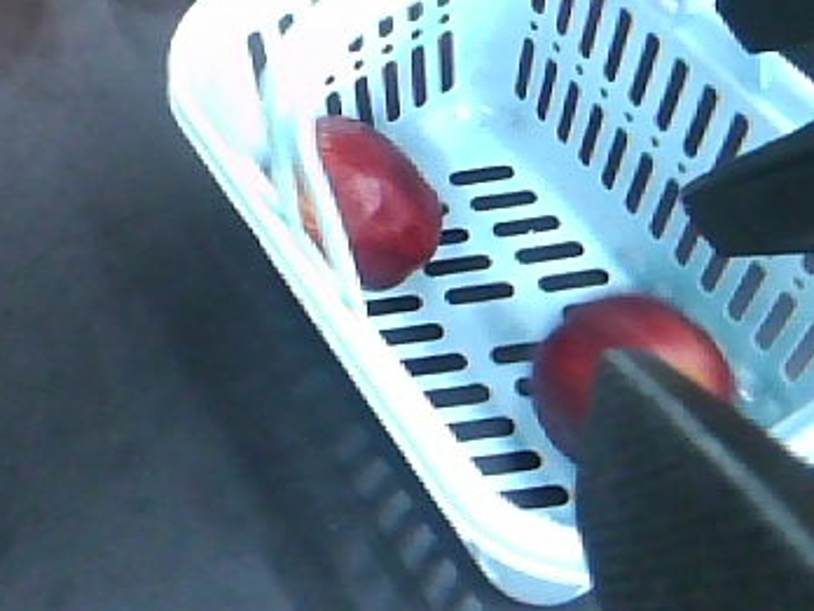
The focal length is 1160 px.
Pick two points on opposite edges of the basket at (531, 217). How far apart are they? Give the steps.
Physical size ~ 19.9 cm
Opposite edges: (326, 341), (791, 62)
Size in the image = sqrt((791 - 326)**2 + (341 - 62)**2) = 542 px
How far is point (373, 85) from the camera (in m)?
0.562
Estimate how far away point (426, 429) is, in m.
0.372
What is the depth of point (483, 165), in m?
0.591
